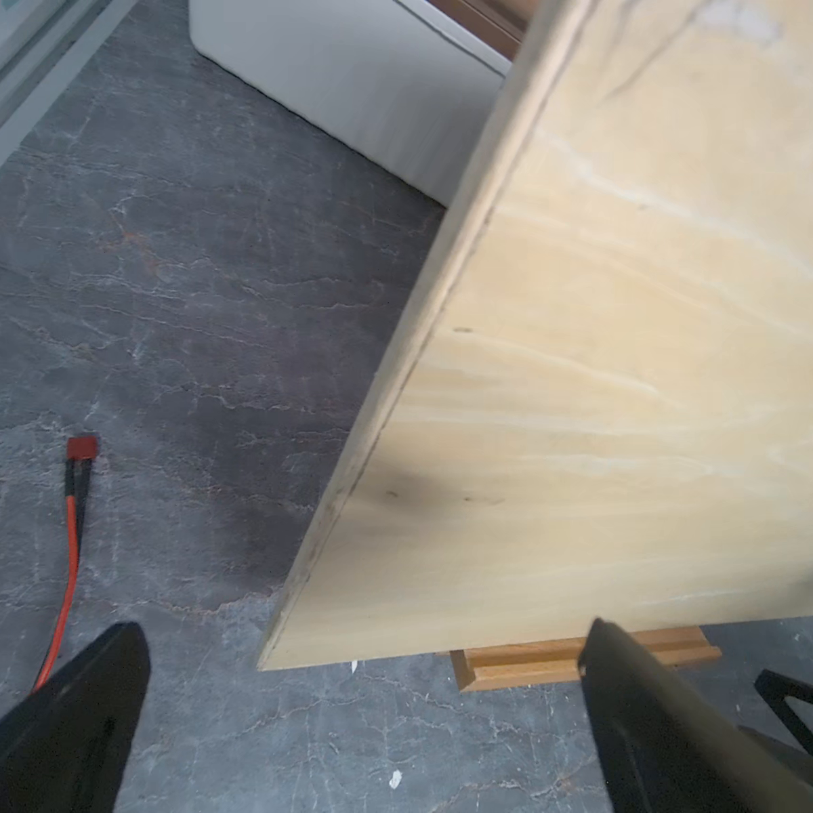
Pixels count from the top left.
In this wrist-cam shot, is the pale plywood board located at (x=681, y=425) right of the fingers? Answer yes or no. yes
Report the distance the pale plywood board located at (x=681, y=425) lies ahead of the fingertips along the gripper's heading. 0.038 m
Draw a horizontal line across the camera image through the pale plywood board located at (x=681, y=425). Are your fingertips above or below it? below
